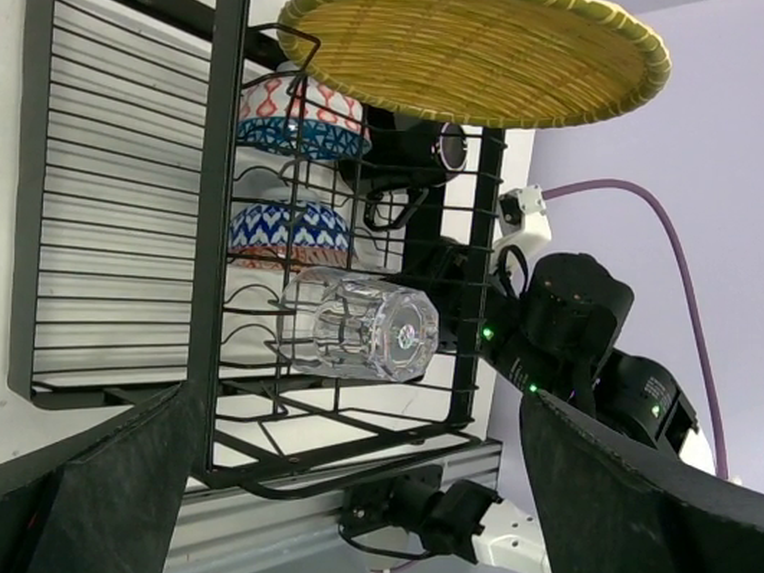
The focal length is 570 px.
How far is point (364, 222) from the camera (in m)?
0.595
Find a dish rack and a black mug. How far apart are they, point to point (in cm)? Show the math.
Dish rack: pixel (134, 305), depth ≈ 44.8 cm
Black mug: pixel (416, 154), depth ≈ 50.8 cm
Gap in the image plane ≈ 26.8 cm
Depth gap = 50.8 - 44.8 = 6.0 cm
Total distance = √(gap in the image plane² + depth gap²) = √(26.8² + 6.0²) = 27.5 cm
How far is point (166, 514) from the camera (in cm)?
12.6
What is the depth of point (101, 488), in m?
0.098
